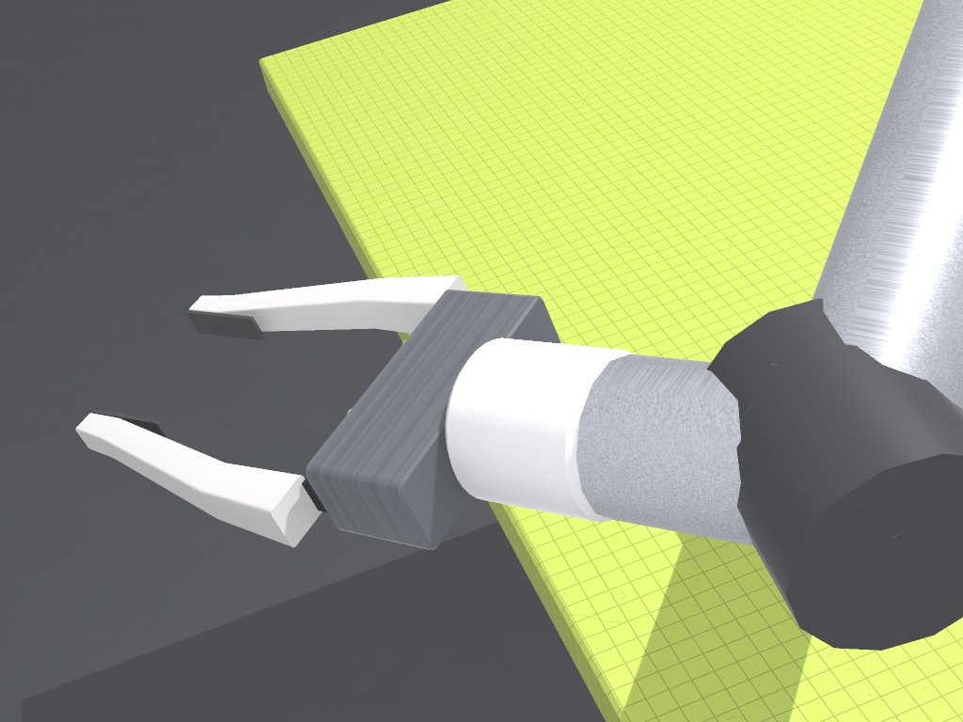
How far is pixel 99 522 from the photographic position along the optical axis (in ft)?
5.400

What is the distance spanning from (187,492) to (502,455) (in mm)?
121

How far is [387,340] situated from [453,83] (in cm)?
92.6

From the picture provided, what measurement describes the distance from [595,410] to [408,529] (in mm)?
72

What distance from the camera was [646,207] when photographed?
76.3cm

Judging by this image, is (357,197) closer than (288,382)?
Yes

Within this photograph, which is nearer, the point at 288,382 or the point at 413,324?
the point at 413,324

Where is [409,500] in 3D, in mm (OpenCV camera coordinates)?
(-21, 41, 397)

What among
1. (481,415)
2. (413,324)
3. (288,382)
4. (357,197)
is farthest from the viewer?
(288,382)

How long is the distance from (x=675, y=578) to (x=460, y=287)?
0.498 feet

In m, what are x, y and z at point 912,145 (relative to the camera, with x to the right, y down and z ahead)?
(0.120, -0.060, 0.372)

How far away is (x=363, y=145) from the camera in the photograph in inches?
35.01

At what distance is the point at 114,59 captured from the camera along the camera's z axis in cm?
286.4

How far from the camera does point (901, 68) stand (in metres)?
0.401

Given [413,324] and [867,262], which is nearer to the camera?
[867,262]

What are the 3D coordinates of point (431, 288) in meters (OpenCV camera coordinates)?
(-0.018, -0.026, 0.480)

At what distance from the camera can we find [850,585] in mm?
328

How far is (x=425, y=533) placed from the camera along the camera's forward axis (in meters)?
0.404

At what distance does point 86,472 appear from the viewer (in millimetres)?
1730

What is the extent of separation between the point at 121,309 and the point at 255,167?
424mm

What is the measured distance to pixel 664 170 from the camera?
79.2 centimetres

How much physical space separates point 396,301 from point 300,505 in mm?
93

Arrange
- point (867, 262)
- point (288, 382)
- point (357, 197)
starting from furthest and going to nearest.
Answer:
point (288, 382) → point (357, 197) → point (867, 262)
